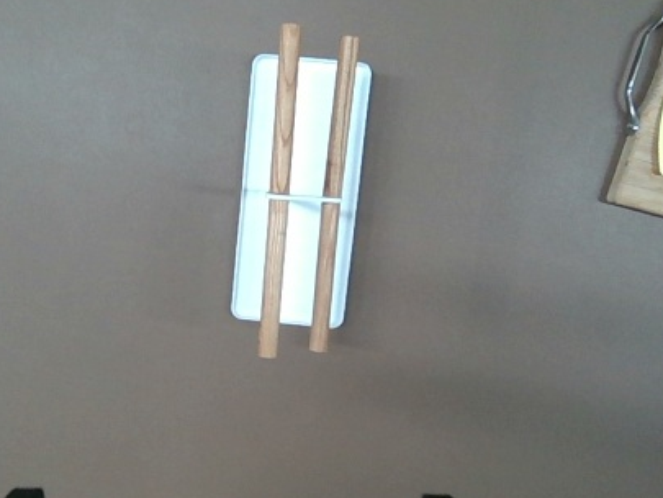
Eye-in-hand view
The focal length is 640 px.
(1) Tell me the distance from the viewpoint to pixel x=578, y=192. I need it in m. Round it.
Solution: around 0.60 m
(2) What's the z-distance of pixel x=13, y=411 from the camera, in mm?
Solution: around 593 mm
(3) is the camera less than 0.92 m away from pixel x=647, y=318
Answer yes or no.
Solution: yes
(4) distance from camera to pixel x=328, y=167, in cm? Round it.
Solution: around 49 cm
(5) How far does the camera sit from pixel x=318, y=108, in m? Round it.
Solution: around 0.58 m
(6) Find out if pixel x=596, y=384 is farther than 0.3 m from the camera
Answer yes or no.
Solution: yes
